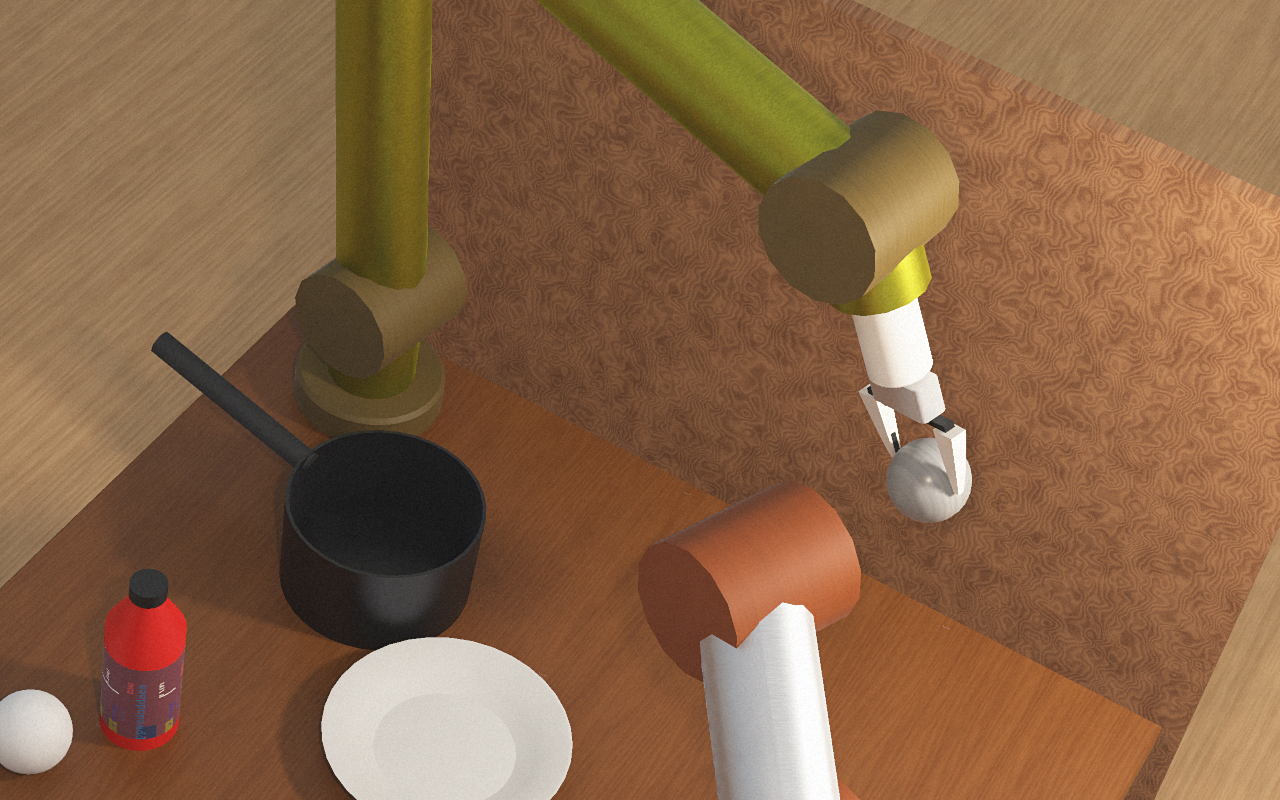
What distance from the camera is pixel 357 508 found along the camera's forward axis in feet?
8.584

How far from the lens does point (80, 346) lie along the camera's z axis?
3.624 metres

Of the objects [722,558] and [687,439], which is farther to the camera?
[687,439]

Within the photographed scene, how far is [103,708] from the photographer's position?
2384 millimetres

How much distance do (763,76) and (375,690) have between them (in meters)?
0.634

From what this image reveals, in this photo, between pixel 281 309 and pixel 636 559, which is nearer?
pixel 636 559

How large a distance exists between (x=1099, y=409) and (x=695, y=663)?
0.700m

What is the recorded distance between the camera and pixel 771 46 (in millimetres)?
2578

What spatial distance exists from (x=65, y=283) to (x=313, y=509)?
3.988ft

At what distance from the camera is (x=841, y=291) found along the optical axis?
7.086 feet

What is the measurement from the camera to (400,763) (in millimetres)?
2424

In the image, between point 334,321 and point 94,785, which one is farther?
point 334,321

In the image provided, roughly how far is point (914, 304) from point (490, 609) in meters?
0.541

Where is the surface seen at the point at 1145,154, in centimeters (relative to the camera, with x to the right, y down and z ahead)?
(41.7, -20.2, 245.0)

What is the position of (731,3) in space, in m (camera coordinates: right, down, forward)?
(0.079, -0.343, 2.572)

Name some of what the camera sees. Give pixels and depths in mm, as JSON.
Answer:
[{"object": "ball", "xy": [33, 731], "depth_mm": 2318}, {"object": "pot", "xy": [363, 522], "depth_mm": 2606}]

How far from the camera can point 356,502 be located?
102.89 inches

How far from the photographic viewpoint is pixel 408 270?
8.466ft
